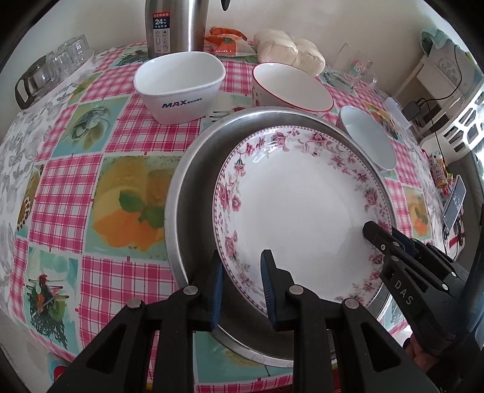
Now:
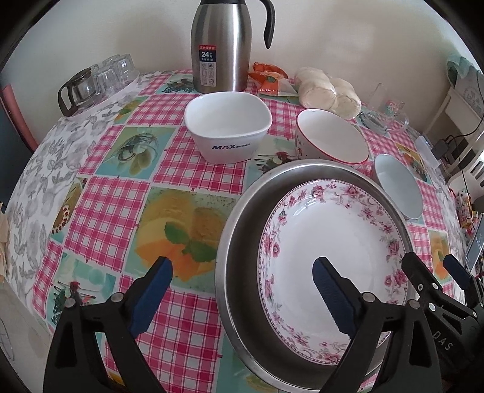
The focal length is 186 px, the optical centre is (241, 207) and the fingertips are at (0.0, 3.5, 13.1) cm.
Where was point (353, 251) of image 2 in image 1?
[326, 201]
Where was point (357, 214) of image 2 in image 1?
[327, 162]
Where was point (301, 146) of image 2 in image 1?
[258, 97]
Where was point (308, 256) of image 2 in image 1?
[276, 209]
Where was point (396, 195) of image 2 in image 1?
[367, 146]
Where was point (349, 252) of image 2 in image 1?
[322, 202]
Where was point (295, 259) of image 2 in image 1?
[260, 213]
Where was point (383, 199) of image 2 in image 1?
[353, 147]
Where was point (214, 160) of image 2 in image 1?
[166, 121]
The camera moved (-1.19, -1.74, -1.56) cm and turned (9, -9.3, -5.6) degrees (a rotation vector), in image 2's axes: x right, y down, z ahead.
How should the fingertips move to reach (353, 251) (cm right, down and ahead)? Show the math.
Same point in image 1: (326, 201)
Lens distortion: too large to triangulate
Estimated depth ~ 16.9 cm
Right of the camera ~ 12.0 cm
Down from the camera ~ 4.6 cm
From the fingertips = (right, down, depth) - fingertips = (12.0, 4.6, 16.9) - (0.0, 3.5, 13.1) = (12.0, 1.1, 3.8) cm
Between the fingers? no
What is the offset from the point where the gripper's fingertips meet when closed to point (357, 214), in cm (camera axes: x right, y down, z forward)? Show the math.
Same point in image 1: (327, 162)
Lens distortion: too large to triangulate
Estimated depth ~ 18.3 cm
Right of the camera ~ 13.4 cm
Down from the camera ~ 0.7 cm
From the fingertips = (right, down, depth) - fingertips = (13.4, 0.7, 18.3) - (0.0, 3.5, 13.1) = (13.4, -2.8, 5.2) cm
Between the fingers? no
